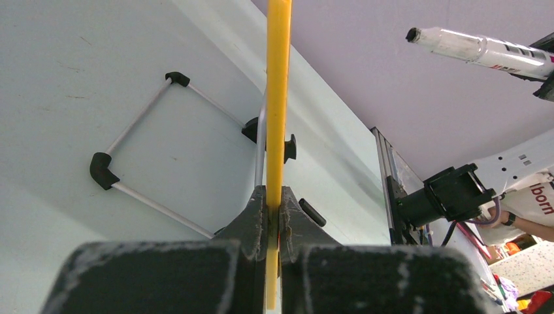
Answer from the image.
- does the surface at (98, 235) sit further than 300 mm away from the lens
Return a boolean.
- False
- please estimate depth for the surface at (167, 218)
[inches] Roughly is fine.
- 8 in
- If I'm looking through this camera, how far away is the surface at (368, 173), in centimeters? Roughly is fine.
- 56 cm
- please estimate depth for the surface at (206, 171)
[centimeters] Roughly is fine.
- 26 cm
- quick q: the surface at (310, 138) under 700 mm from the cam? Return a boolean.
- True
